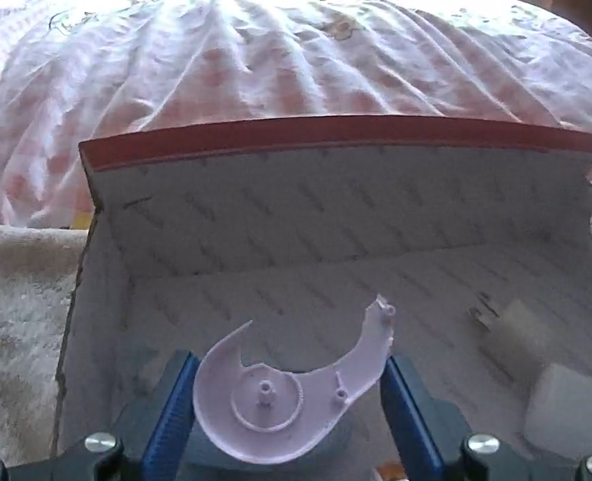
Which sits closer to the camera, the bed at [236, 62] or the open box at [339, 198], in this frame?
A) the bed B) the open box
B
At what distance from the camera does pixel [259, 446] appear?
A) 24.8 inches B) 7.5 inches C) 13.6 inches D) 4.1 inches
D
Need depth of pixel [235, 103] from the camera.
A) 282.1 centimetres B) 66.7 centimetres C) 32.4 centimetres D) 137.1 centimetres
C
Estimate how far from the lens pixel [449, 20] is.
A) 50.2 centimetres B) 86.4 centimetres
A
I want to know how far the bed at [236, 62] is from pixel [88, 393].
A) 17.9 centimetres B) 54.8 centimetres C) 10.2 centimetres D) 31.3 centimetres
D
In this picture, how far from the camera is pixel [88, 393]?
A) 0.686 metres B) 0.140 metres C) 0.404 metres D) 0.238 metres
B
